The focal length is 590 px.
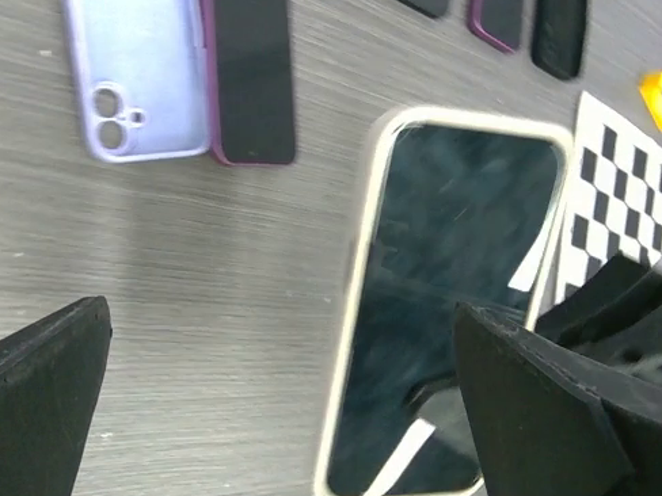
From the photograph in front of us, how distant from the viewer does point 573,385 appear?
0.294ft

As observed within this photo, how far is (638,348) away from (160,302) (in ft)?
0.806

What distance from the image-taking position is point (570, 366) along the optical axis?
3.87 inches

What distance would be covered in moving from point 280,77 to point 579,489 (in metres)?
0.336

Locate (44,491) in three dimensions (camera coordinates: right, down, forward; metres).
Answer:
(-0.053, 0.045, 0.105)

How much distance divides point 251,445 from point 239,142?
0.650ft

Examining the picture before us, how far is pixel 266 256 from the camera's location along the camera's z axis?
0.390m

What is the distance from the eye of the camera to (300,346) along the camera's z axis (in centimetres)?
41.1

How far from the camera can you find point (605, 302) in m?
0.250

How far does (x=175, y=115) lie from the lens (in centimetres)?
34.2

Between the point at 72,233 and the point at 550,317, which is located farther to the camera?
the point at 72,233

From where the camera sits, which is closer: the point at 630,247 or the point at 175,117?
the point at 175,117

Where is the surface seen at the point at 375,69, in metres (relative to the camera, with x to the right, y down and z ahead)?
(0.033, -0.136, 0.446)

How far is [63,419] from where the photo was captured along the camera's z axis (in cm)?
11.4

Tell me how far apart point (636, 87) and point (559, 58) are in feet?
0.606

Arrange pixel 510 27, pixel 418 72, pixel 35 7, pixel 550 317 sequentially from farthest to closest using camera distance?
pixel 510 27 > pixel 418 72 > pixel 35 7 > pixel 550 317

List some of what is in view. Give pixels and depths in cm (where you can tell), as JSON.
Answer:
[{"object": "empty lavender case", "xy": [128, 31], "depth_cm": 32.1}, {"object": "dark phone", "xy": [250, 45], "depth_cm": 36.6}, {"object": "cream case", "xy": [362, 316]}]

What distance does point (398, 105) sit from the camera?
1.519ft
